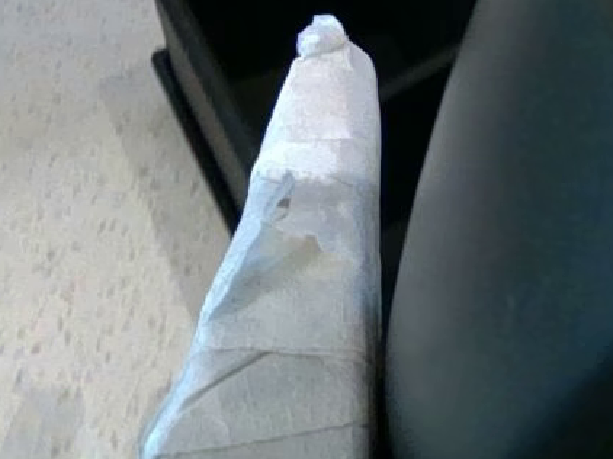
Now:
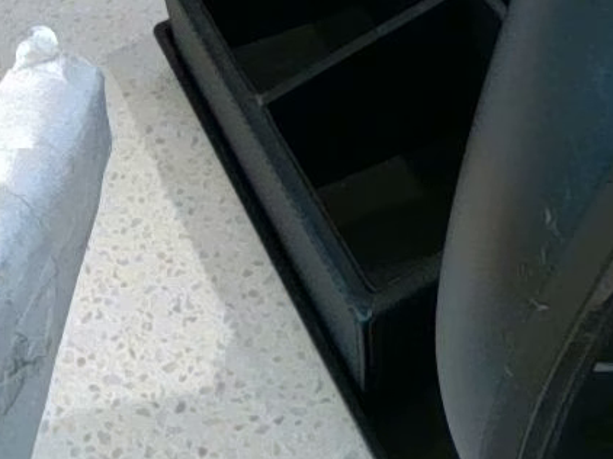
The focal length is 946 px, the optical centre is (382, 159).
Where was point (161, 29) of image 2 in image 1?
[160, 58]
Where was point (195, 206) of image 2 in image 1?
[192, 266]
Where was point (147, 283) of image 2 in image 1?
[134, 358]
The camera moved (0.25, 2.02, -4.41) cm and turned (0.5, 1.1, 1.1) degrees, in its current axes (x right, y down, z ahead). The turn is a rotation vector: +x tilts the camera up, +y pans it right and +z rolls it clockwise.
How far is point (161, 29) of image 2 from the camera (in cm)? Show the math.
Match in image 1: (160, 58)
Lens distortion: small
Without the rotation = (160, 58) rotated by (-0.5, -1.1, -1.1) degrees = (139, 70)
Disparity in y = 70 - 29 = 41 px
Pixels from centre = 70 - 159 = -89 px
Depth = (focal length · move down - pixels from centre · move ahead) / disparity = (946 · 2.02 - (-89) · (-4.41)) / 41 = (1910.92 - 392.49) / 41 = 1518.43 / 41 = 37.0 cm
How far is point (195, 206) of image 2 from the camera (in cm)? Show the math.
Match in image 1: (192, 266)
Lens distortion: small
Without the rotation = (192, 266) rotated by (-0.5, -1.1, -1.1) degrees = (175, 279)
Disparity in y = 279 - 206 = 73 px
Pixels from centre = 279 - 159 = 120 px
Depth = (focal length · move down - pixels from centre · move ahead) / disparity = (946 · 2.02 - 120 · (-4.41)) / 73 = (1910.92 - (-529.2)) / 73 = 2440.12 / 73 = 33.4 cm
